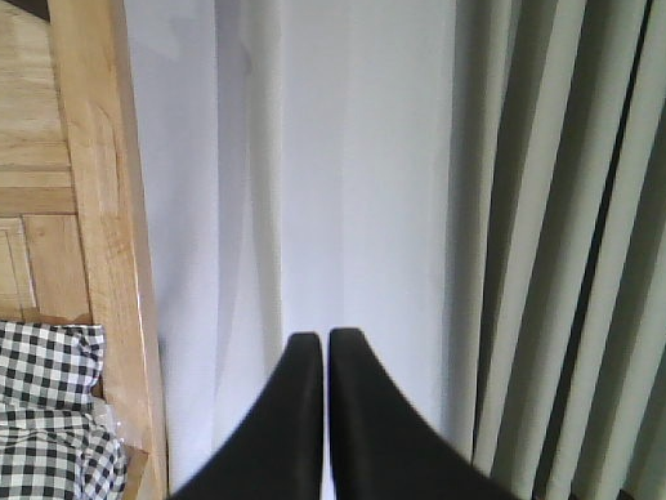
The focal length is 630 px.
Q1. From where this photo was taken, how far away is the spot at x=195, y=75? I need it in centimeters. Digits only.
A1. 80.4

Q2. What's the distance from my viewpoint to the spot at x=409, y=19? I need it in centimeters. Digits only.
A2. 76.6

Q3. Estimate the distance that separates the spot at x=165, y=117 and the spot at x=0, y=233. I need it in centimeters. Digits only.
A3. 24.1

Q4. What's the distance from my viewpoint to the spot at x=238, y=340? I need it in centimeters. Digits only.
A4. 91.1

